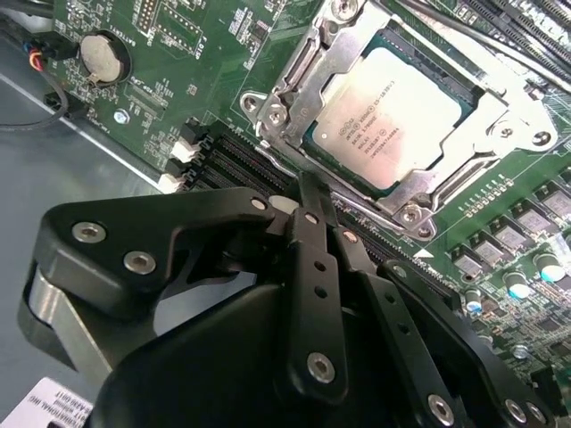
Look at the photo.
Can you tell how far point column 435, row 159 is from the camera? 0.133 metres
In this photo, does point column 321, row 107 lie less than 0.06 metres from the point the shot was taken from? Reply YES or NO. NO
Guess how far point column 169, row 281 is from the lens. 0.072 metres
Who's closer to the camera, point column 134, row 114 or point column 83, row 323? point column 83, row 323
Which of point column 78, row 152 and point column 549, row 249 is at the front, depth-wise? point column 549, row 249
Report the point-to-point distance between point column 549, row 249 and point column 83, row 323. 0.167 metres
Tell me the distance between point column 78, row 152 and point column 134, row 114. 0.033 metres
